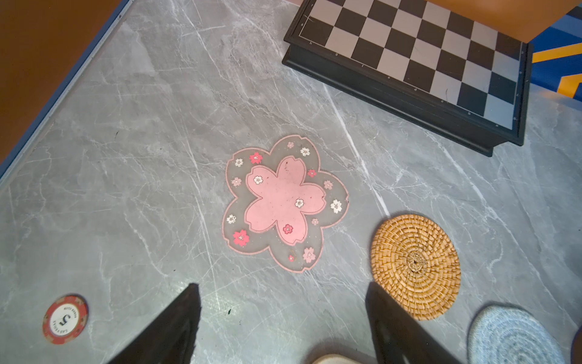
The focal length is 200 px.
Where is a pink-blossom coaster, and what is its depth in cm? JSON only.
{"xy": [292, 199], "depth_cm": 24.8}
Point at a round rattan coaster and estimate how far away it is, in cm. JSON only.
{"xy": [415, 258], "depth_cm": 23.7}
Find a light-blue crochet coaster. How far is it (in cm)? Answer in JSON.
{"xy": [508, 336], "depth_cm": 22.7}
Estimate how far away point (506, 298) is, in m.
0.238
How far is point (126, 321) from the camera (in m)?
0.208
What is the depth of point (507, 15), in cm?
28.5
